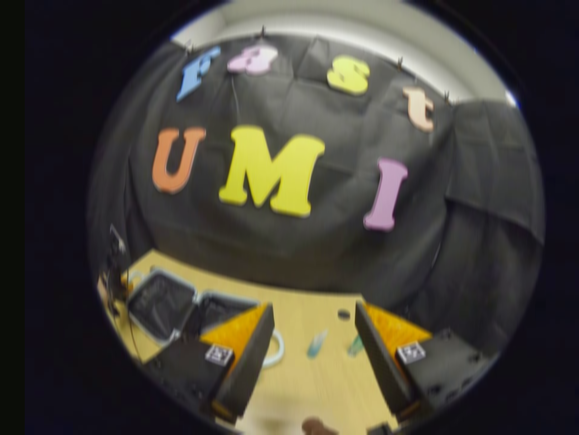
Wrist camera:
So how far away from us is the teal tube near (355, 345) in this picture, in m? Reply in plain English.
In camera coordinates, the teal tube near (355, 345) has a depth of 0.441 m.
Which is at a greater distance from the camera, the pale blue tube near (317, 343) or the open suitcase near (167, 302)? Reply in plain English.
Measured from the camera, the farther of the pale blue tube near (317, 343) and the open suitcase near (167, 302) is the open suitcase.
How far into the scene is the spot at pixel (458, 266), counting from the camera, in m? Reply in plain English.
The spot at pixel (458, 266) has a depth from the camera of 0.692 m.
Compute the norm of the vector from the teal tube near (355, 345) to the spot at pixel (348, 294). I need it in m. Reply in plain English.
The direct distance between the teal tube near (355, 345) and the spot at pixel (348, 294) works out to 0.404 m.
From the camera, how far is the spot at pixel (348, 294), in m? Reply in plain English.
The spot at pixel (348, 294) lies at roughly 0.834 m from the camera.
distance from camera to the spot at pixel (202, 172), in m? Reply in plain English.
In this image, the depth of the spot at pixel (202, 172) is roughly 0.775 m.
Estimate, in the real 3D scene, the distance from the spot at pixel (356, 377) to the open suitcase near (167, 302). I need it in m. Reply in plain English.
Straight-line distance, the spot at pixel (356, 377) to the open suitcase near (167, 302): 0.685 m.
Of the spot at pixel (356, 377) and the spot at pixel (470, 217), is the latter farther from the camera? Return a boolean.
True
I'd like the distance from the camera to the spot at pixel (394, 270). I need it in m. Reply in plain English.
In camera coordinates, the spot at pixel (394, 270) has a depth of 0.823 m.
